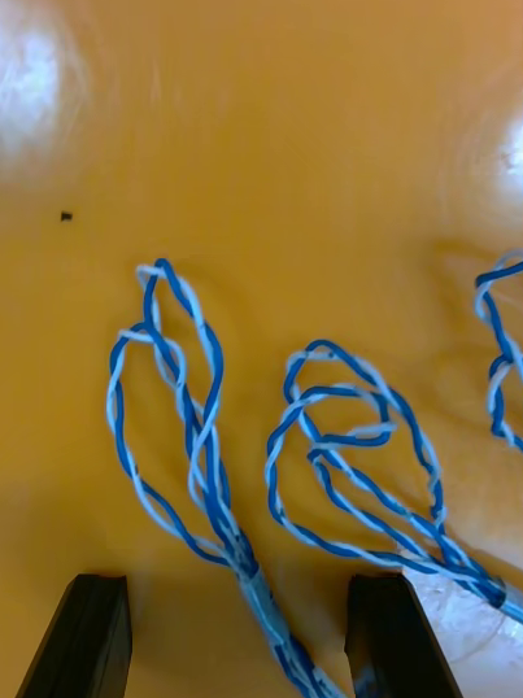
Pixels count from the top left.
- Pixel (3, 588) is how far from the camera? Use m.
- 0.100 meters
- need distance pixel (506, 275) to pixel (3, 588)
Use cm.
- 10.8 centimeters
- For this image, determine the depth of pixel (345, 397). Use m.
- 0.086 meters
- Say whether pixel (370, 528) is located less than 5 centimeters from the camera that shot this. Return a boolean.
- False
